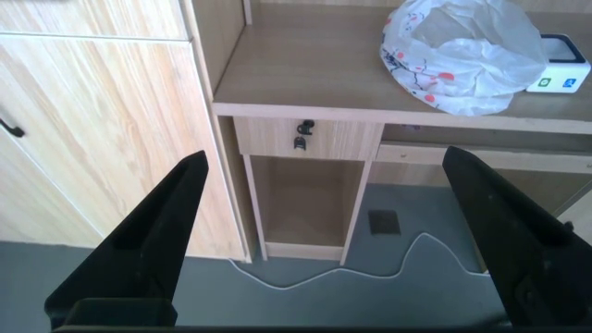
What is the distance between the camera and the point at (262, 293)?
1007 mm

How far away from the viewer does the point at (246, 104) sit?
550 mm

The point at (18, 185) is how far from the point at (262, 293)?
743 mm

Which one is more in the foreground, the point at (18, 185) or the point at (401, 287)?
The point at (18, 185)

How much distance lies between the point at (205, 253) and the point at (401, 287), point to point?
653 mm

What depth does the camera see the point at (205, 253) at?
985 mm

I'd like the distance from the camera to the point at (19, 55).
514 mm

